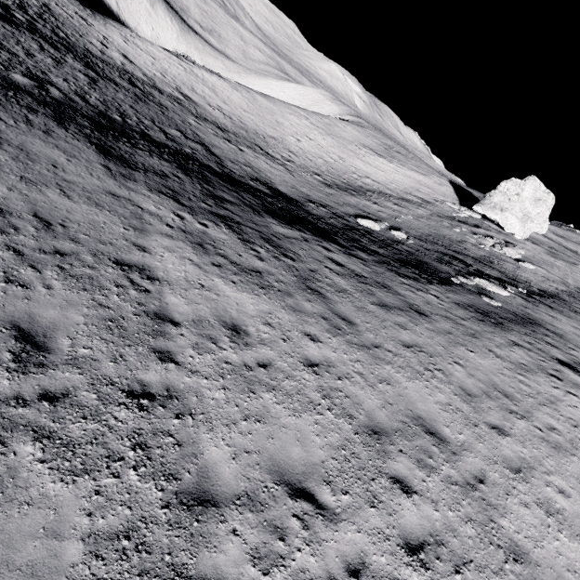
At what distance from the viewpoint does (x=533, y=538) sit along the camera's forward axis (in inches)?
256

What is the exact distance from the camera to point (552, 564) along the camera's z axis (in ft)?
20.4

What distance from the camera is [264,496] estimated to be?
5258 millimetres

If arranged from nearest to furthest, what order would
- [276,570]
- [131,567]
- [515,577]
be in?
[131,567] < [276,570] < [515,577]

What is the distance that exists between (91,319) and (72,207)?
4765mm

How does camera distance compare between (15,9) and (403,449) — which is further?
(15,9)

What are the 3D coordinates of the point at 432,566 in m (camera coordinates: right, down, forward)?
(2.59, 5.01, 5.39)

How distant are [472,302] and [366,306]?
7.48 m

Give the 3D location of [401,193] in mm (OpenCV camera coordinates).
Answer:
(13418, -11624, 35978)

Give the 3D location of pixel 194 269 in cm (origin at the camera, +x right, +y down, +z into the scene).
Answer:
(-300, -66, 937)

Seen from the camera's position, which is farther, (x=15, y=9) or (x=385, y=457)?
(x=15, y=9)

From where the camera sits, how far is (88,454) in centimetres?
473

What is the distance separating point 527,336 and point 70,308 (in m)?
17.7

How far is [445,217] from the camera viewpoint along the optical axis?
3329cm

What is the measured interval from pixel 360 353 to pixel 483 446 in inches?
155

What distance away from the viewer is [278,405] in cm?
672

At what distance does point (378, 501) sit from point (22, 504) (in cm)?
586

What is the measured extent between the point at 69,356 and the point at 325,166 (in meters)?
34.8

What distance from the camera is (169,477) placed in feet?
16.2

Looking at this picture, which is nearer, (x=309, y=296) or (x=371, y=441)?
(x=371, y=441)

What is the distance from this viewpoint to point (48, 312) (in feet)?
20.4

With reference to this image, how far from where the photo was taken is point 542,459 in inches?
326

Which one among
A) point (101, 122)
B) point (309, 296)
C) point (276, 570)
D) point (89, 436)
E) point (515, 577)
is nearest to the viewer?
point (276, 570)
